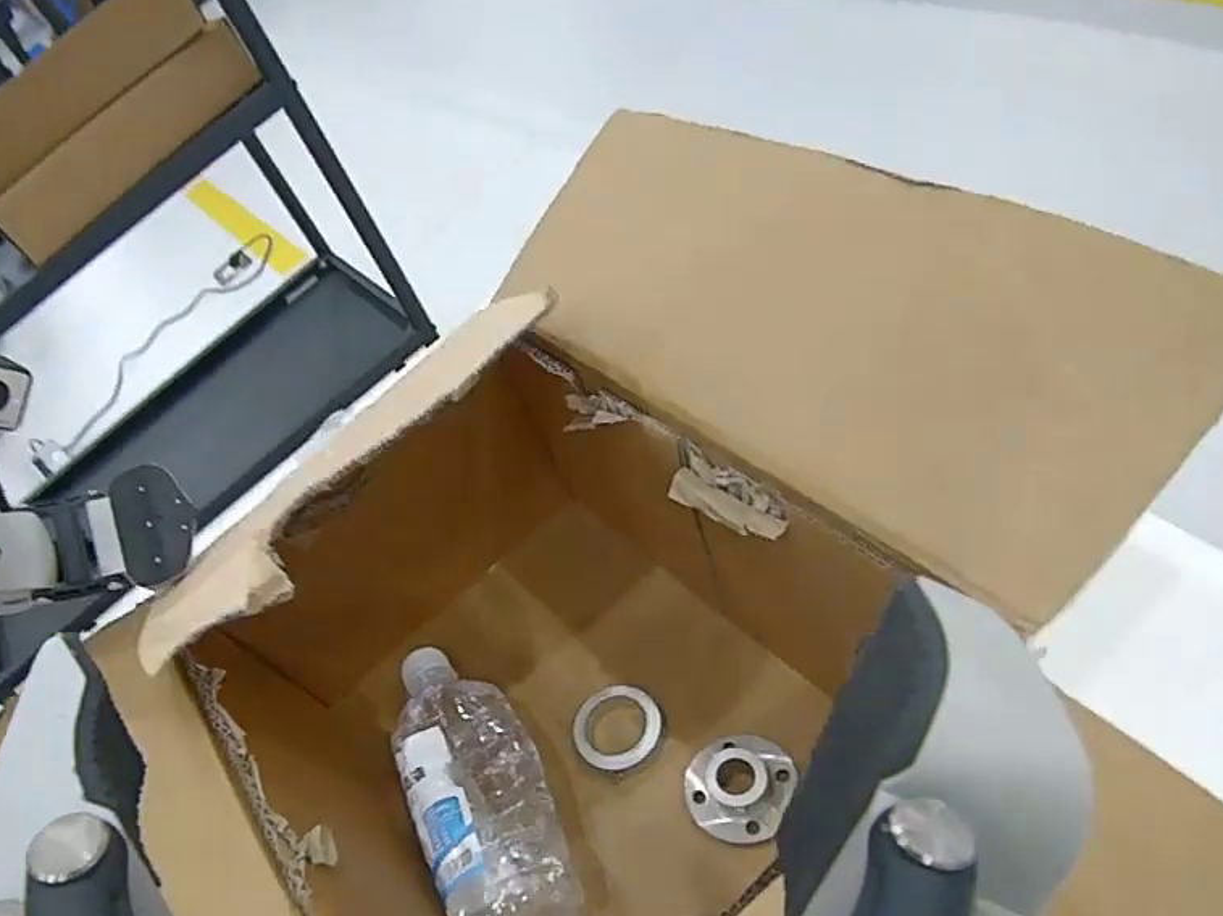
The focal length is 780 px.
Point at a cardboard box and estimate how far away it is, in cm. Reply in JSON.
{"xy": [187, 91], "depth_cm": 74.4}
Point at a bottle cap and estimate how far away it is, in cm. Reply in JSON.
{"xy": [425, 663], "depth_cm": 47.1}
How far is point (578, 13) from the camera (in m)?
2.289
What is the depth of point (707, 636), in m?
0.441
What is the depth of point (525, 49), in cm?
229.3
